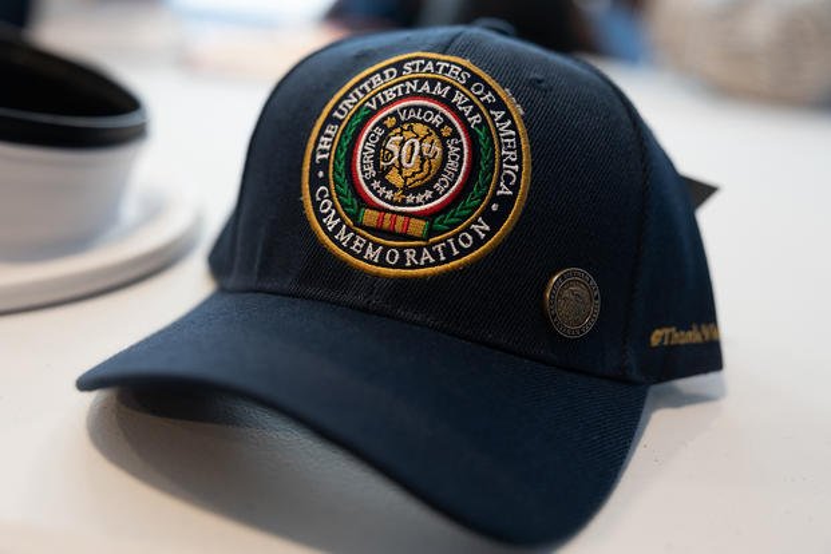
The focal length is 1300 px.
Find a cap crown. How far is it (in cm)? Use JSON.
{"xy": [547, 236], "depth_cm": 43.5}
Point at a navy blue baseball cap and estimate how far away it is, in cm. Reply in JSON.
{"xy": [452, 273], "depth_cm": 43.1}
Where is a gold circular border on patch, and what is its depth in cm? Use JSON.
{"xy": [448, 264], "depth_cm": 43.2}
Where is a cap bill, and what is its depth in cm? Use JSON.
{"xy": [407, 404], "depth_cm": 38.9}
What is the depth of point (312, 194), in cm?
45.4
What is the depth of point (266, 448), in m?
0.42
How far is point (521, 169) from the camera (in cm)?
43.6
